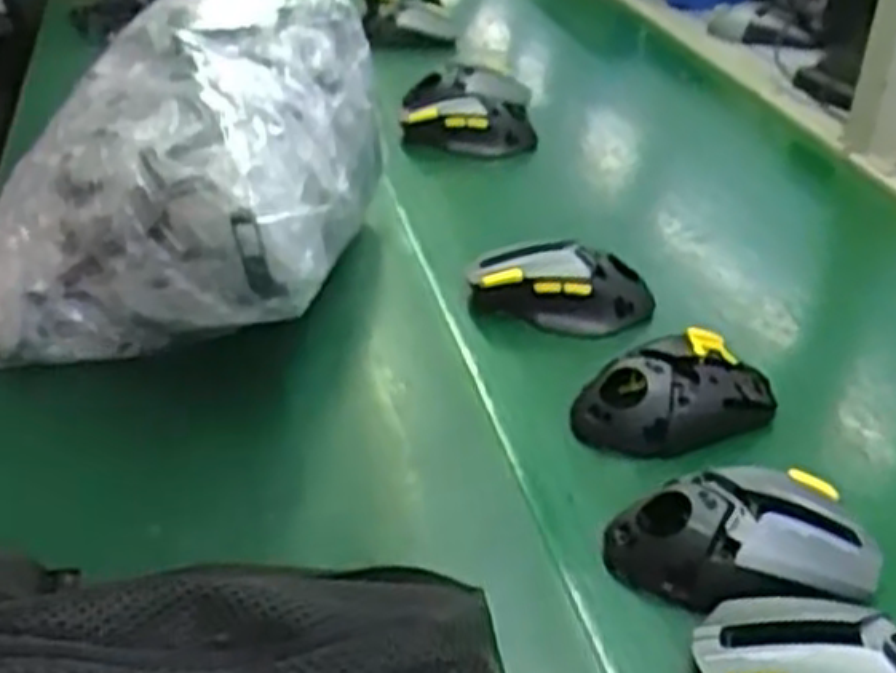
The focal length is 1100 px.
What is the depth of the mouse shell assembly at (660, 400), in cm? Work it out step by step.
Edges: (574, 435), (762, 373)
True size ≈ 10.8 cm
Apparent size = √((762 - 574)² + (435 - 373)²) = 198 px
Distance from the camera = focal length · true size / apparent size = 1100 · 10.8 / 198 = 60.0 cm
